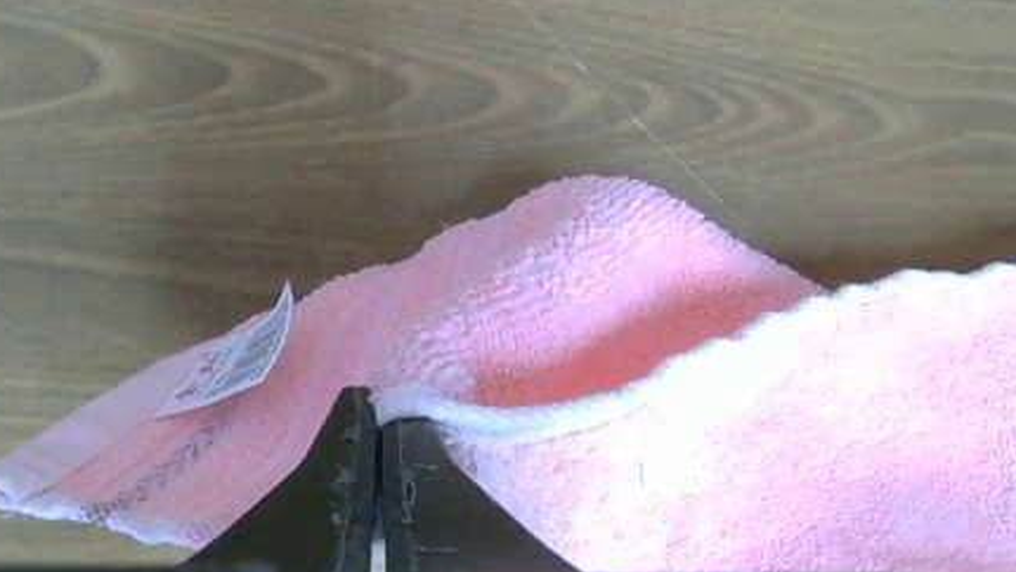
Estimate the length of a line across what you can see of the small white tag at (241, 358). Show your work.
Physical size ≈ 3.9 cm
Edge pixels: (171, 415), (289, 320)
Size in pixels = √((289 - 171)² + (415 - 320)²) = 151 px
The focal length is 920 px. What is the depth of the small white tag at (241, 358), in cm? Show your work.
Depth = focal length × physical size / size in pixels = 920 × 3.9 / 151 = 23.8 cm
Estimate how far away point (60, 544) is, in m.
0.266
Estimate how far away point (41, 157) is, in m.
0.260
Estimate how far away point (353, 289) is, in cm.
25.1
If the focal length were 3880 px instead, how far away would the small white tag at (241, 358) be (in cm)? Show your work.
Depth = focal length × physical size / size in pixels = 3880 × 3.9 / 151 = 100.2 cm
